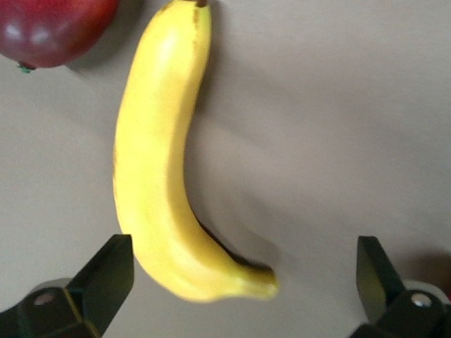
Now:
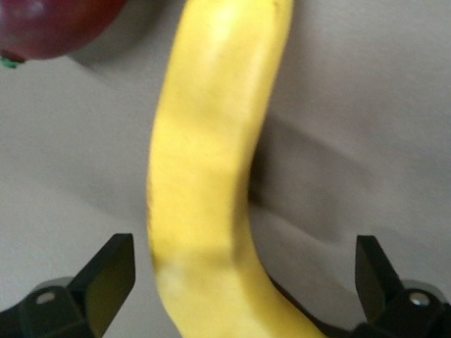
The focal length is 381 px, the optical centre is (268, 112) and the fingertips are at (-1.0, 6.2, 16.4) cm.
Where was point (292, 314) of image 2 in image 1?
[213, 248]
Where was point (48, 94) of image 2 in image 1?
[47, 89]
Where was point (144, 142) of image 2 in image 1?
[113, 126]
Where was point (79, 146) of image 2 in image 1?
[68, 127]
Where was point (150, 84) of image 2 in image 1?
[119, 85]
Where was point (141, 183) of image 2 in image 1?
[110, 154]
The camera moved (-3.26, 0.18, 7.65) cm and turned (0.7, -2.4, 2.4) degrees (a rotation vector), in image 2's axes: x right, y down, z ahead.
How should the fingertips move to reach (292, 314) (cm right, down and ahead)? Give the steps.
Match in image 1: (213, 248)
Lens distortion: small
With the camera's turn undone = (213, 248) rotated by (-0.7, 2.4, -2.4) degrees = (235, 254)
Parallax in y = 254 - 314 = -60 px
Pixels from centre = 254 - 112 = 142 px
Depth = (focal length * move down - pixels from centre * move ahead) / parallax = (381 * 0.18 - 142 * 7.65) / (-60) = (68.58 - 1086.3) / (-60) = -1017.72 / (-60) = 17.0 cm
Right of the camera = (x - centre x) * depth / focal length = (292 - 268) * 17.0 / 381 = 1.1 cm
Down from the camera = (y - centre y) * depth / focal length = (314 - 112) * 17.0 / 381 = 9.0 cm
From the fingertips = (right, down, depth) - fingertips = (1.1, 9.0, 17.0) - (-1.0, 6.2, 16.4) = (2.1, 2.8, 0.6) cm
Between the fingers? no
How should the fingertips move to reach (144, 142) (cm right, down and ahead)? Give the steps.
Match in image 1: (113, 126)
Lens distortion: small, but the point shifts too little to triangulate reliably
Depth: about 17.0 cm
Right of the camera = (x - centre x) * depth / focal length = (144 - 268) * 17.0 / 381 = -5.5 cm
Down from the camera = (y - centre y) * depth / focal length = (142 - 112) * 17.0 / 381 = 1.3 cm
From the fingertips = (right, down, depth) - fingertips = (-5.5, 1.3, 17.0) - (-1.0, 6.2, 16.4) = (-4.5, -4.9, 0.6) cm
Between the fingers? no
